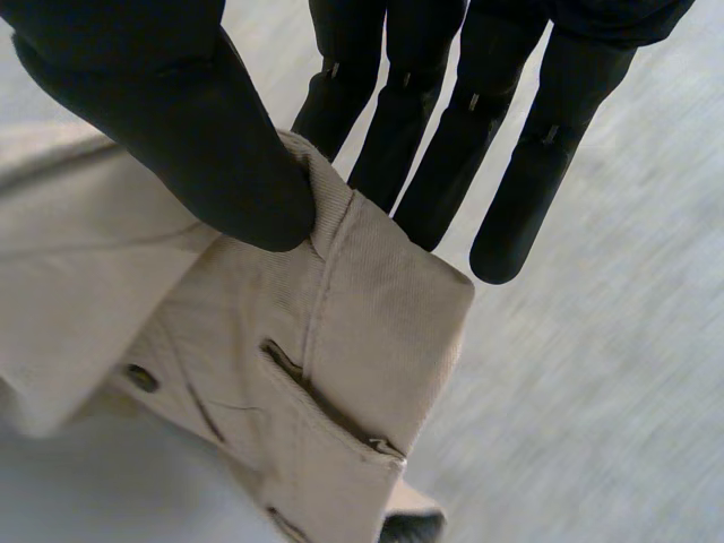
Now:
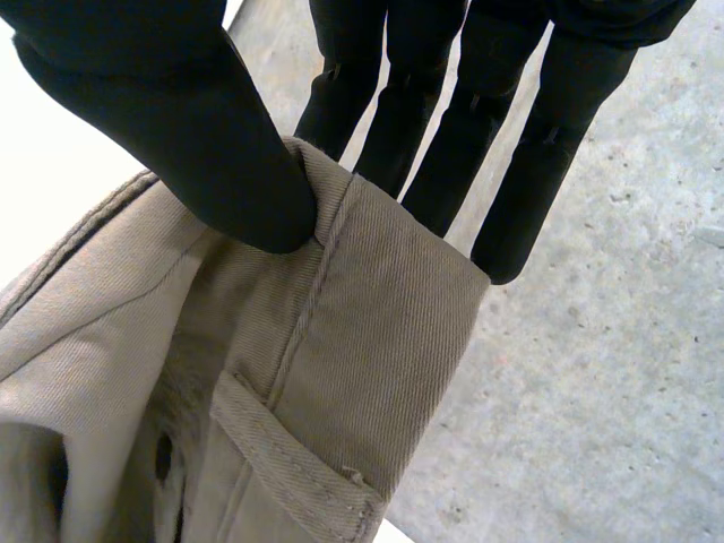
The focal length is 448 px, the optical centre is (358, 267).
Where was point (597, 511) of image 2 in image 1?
[425, 442]
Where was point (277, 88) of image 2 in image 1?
out of view
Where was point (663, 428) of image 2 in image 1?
[504, 354]
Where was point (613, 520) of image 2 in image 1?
[440, 452]
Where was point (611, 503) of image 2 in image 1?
[441, 433]
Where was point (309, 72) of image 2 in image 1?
out of view
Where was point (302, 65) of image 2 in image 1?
out of view
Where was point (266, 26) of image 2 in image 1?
out of view
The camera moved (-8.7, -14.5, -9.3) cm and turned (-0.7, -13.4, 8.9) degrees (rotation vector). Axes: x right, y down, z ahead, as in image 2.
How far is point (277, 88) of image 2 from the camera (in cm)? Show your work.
Match in image 1: out of view, so can't triangulate
Estimated depth ≈ 80.5 cm
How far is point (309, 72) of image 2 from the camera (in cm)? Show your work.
Match in image 1: out of view, so can't triangulate
Estimated depth ≈ 78.2 cm
